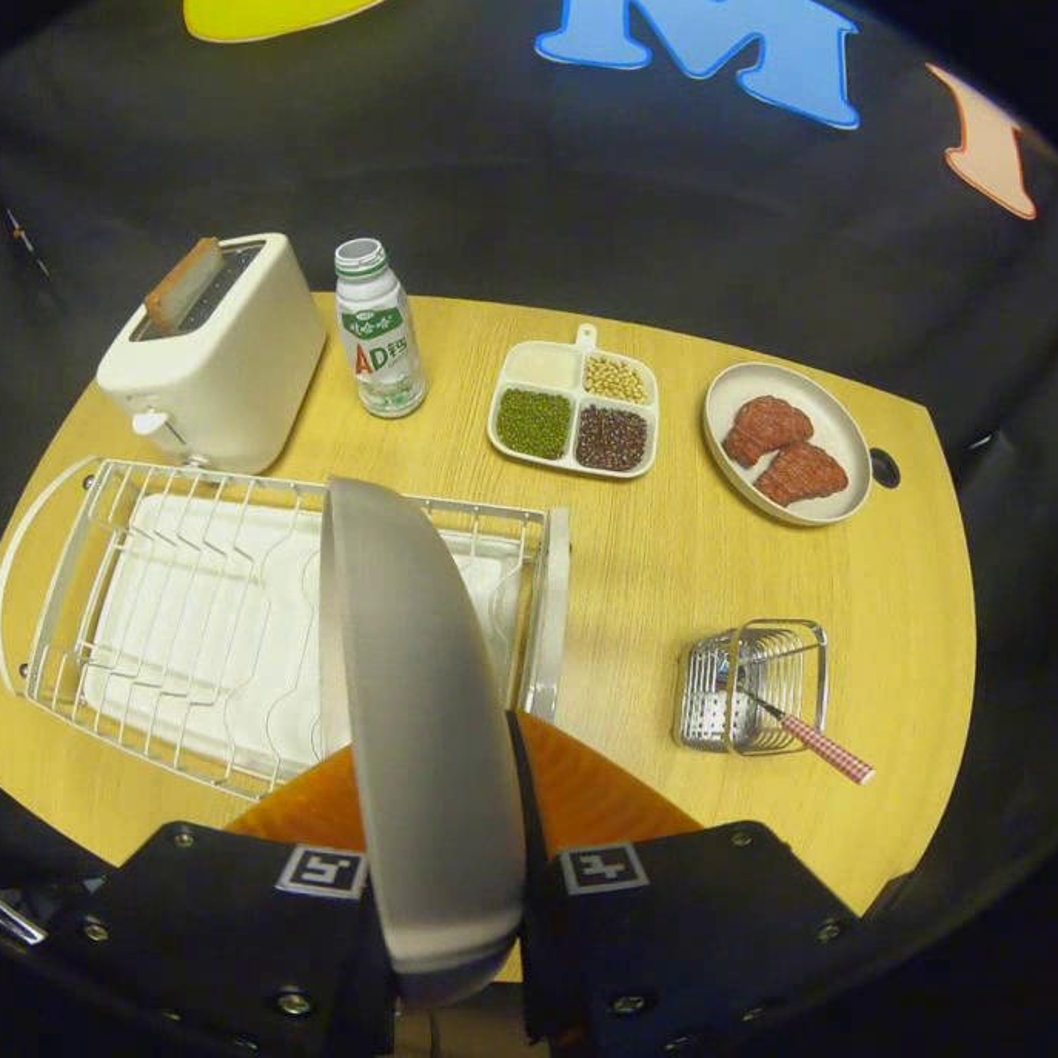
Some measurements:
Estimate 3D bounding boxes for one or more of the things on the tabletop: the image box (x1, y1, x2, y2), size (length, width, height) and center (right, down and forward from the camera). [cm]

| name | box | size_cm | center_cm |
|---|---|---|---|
| white green bottle | [334, 239, 427, 417] | [4.8, 4.7, 19.0] | [-11.2, -16.4, 36.2] |
| white plate | [704, 362, 872, 525] | [20.1, 19.1, 2.4] | [26.6, -9.7, 45.3] |

